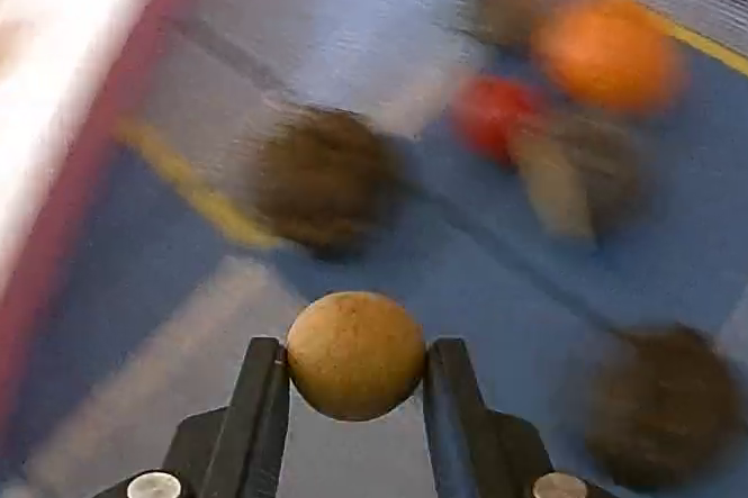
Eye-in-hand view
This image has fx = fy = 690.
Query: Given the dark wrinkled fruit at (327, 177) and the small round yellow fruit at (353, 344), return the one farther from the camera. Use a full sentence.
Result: Of the dark wrinkled fruit at (327, 177) and the small round yellow fruit at (353, 344), the camera is farther from the dark wrinkled fruit.
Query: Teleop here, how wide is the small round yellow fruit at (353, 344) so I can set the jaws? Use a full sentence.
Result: From the image, the width of the small round yellow fruit at (353, 344) is estimated at 2.3 centimeters.
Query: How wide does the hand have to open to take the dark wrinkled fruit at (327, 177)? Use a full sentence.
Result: The span of the dark wrinkled fruit at (327, 177) from edge to edge is 4.2 centimeters.
